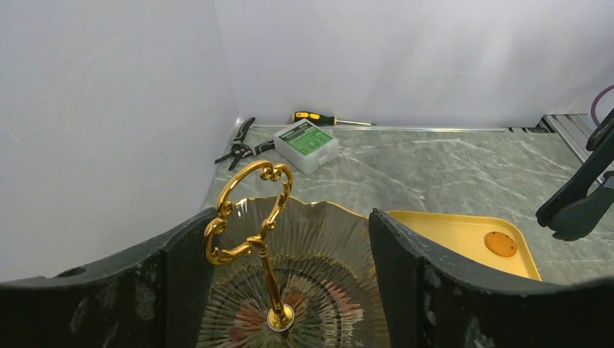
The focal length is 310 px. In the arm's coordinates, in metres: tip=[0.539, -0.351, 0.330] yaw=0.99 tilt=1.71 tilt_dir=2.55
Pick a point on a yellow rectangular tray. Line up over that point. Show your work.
Yellow rectangular tray: at (457, 231)
Going straight down, the gripper lands at: (305, 286)
Offset right in the picture ≈ 0.223 m
Offset up in the picture ≈ 0.205 m
Picture right, in the arm's axes = (cos(yaw), sin(yaw)) = (cos(0.99), sin(0.99)) = (0.549, 0.836)
Picture up, in the arm's axes = (-sin(yaw), cos(yaw)) = (-0.836, 0.549)
Move = offset right × picture right + offset up × picture up = 0.223 × (0.549, 0.836) + 0.205 × (-0.836, 0.549) = (-0.049, 0.299) m
New position = tip + move = (0.539, -0.351) + (-0.049, 0.299) = (0.490, -0.052) m
Length of the move = √((-0.049)² + 0.299²) = 0.303 m
Lined up before moving (within 0.02 m)? 0.303 ≥ 0.02, so no
